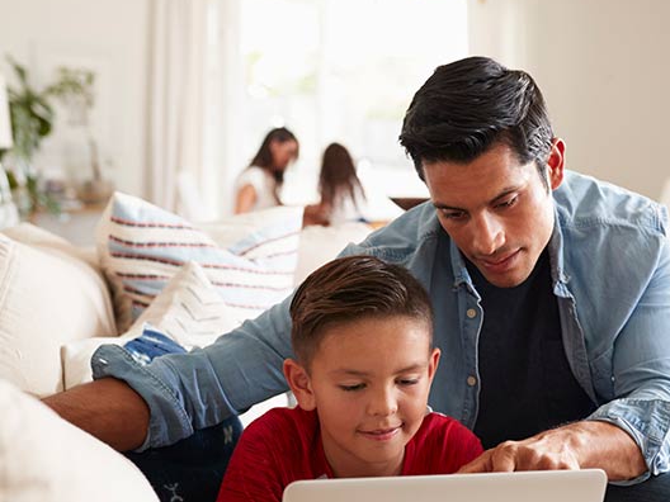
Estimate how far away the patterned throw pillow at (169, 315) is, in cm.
197.9
